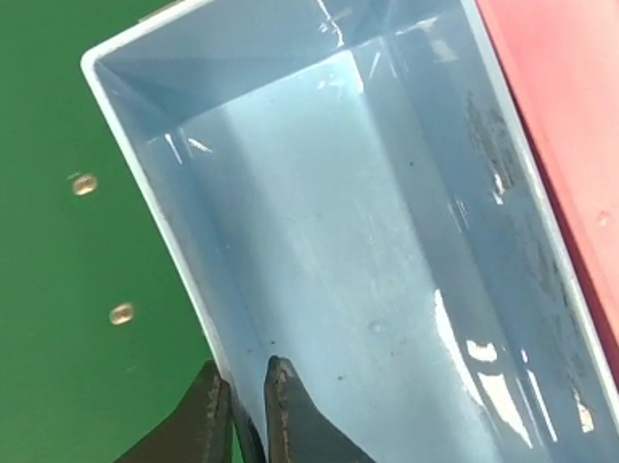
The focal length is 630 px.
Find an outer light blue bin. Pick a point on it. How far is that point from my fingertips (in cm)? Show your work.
Where the fingertips would meet: pixel (251, 373), depth ≈ 14.9 cm
Outer light blue bin: pixel (315, 126), depth ≈ 19.3 cm
Ahead = object depth − fingertip depth = 19.3 − 14.9 = 4.4 cm
Right of the fingertips ≈ 2.0 cm
Down from the fingertips ≈ -7.0 cm
Straight-line distance = √(ahead² + right² + down²) = √(4.4² + 2.0² + (-7.0)²) = 8.5 cm
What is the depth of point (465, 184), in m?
0.179
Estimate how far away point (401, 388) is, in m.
0.195
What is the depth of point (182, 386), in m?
0.237
